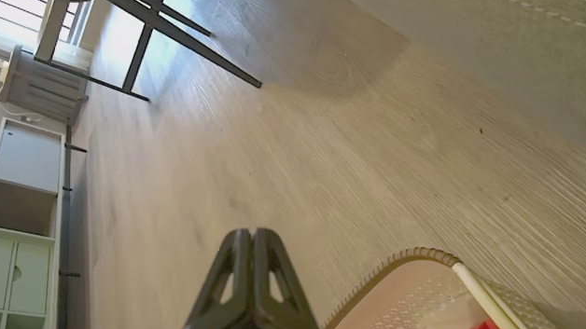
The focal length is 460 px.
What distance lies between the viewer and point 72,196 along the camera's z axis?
284.1 cm

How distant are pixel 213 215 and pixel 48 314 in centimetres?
105.7

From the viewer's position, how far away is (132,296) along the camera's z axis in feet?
4.88

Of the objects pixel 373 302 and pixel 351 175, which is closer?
pixel 373 302

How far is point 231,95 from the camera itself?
1.23m

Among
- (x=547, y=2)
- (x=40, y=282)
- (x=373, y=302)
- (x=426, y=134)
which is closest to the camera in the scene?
(x=547, y=2)

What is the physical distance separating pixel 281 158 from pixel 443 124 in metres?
0.39

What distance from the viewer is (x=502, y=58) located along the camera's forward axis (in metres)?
0.25

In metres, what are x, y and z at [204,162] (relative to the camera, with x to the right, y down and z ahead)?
(-0.248, -0.006, 1.267)

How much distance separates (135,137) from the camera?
1.96 m

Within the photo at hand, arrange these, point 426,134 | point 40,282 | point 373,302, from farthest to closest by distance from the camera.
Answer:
point 40,282
point 426,134
point 373,302

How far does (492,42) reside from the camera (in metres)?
0.25

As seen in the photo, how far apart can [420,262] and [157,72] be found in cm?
172.4

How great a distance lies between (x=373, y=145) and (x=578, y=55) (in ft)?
1.77

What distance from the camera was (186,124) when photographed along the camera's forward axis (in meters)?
1.47

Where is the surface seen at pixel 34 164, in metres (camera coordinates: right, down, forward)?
(-1.425, -0.001, 2.406)

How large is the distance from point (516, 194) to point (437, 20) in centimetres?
33.0

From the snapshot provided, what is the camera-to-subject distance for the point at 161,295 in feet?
4.18

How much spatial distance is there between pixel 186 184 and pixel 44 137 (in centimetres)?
179.6

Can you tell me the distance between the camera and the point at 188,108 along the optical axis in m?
1.48

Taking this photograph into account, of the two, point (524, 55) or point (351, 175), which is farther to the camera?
point (351, 175)

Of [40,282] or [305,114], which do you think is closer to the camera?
[305,114]

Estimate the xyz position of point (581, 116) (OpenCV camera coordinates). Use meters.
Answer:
(0.137, -0.023, 0.233)
